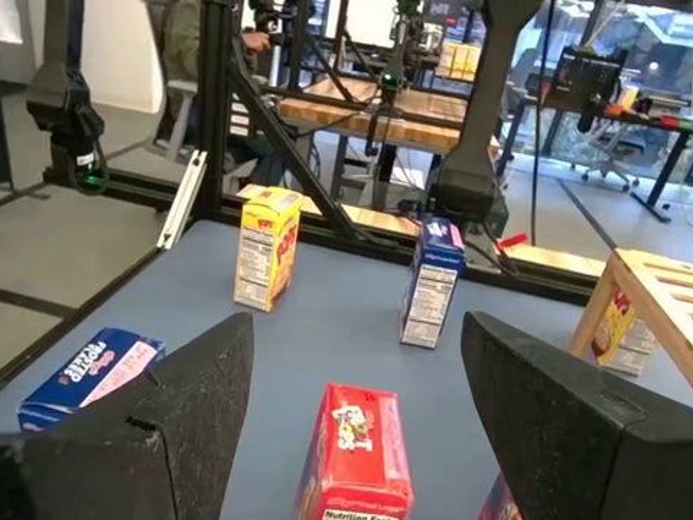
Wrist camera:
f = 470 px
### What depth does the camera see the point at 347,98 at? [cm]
Around 173.8 cm.

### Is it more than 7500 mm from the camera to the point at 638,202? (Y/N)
N

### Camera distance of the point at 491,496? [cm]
Somewhere near 32.1 cm.

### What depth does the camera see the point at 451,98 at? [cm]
Roughly 213.1 cm from the viewpoint.

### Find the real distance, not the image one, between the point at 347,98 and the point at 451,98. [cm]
About 62.4 cm apart.

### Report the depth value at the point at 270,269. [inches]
Roughly 19.8 in.

